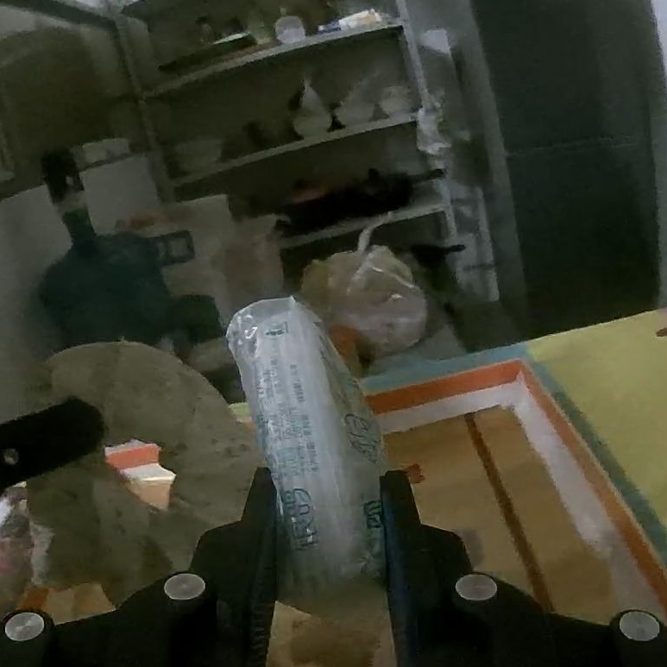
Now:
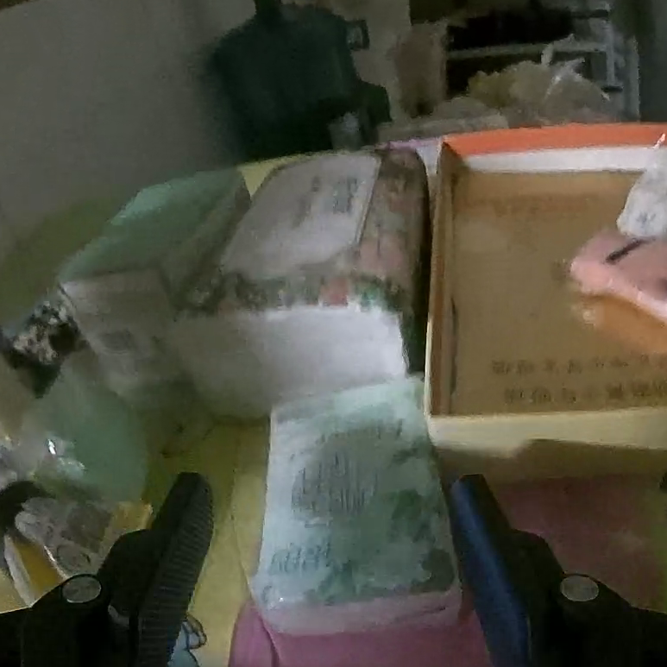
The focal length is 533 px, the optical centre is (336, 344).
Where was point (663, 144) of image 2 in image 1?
hidden
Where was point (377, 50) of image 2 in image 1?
[202, 259]
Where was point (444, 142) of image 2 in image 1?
hidden
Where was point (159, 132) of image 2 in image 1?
out of view
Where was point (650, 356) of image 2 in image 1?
out of view
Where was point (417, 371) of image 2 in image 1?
out of view
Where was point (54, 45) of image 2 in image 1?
out of view
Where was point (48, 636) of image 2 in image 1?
on the gripper
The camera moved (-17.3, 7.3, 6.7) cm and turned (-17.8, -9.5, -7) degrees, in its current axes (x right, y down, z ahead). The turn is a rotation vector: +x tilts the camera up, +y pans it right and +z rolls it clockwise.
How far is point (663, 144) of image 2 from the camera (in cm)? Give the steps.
In image 1: hidden, so can't triangulate
Depth by eye ~ 27.3 cm
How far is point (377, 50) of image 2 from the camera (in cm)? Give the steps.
In image 1: (202, 259)
Lens distortion: too large to triangulate
Depth by eye ~ 115.0 cm
